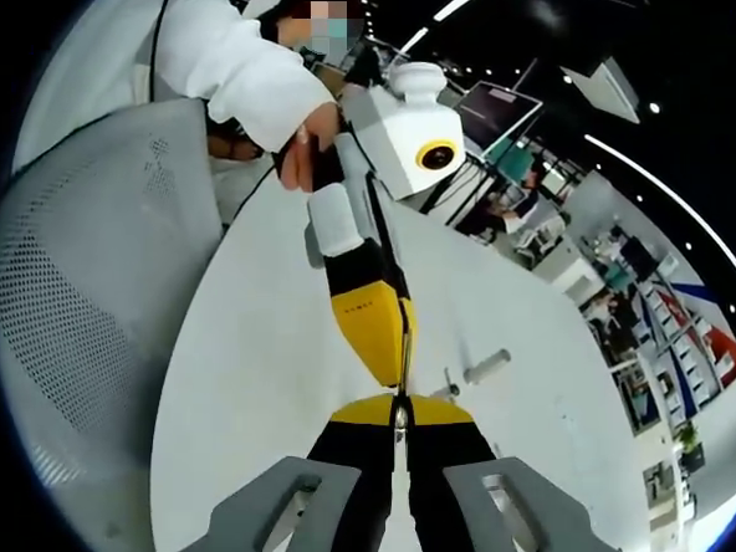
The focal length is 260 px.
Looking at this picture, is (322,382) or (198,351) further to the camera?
(322,382)

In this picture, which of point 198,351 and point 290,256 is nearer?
point 198,351

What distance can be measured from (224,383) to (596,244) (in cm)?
462.5

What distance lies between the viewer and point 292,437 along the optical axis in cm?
17.7

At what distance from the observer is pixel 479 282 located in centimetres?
50.1

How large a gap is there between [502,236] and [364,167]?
2.83 m

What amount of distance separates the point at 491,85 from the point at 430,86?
0.79m

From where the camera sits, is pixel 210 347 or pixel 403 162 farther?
pixel 210 347

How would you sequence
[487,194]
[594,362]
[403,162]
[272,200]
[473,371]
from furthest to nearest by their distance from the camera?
[487,194]
[594,362]
[272,200]
[473,371]
[403,162]

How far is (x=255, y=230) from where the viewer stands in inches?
12.34

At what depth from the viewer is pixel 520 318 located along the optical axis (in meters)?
0.49

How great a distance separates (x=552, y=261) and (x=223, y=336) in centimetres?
340.7

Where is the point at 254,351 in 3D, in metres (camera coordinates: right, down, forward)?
(-0.102, 0.066, 0.214)

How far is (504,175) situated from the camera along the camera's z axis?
5.083 feet

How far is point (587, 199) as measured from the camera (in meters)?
3.69

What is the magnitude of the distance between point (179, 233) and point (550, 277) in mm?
3352

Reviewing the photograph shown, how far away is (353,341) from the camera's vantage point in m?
0.11

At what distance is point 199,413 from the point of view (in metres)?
0.15

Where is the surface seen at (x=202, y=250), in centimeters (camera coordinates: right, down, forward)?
(-18.5, -2.9, 25.1)

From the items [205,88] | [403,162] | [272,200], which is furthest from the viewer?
[272,200]

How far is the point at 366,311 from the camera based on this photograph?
113mm

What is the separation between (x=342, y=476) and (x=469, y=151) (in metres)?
0.68

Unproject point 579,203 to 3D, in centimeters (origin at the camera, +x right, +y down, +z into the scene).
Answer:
(413.2, -147.1, 381.2)
